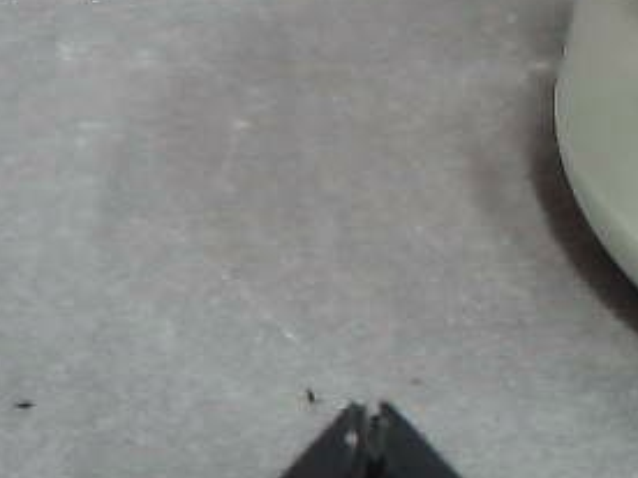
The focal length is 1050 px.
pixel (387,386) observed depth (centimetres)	27.5
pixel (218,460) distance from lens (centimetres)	25.5
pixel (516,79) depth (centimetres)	40.9
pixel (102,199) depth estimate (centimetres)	33.8
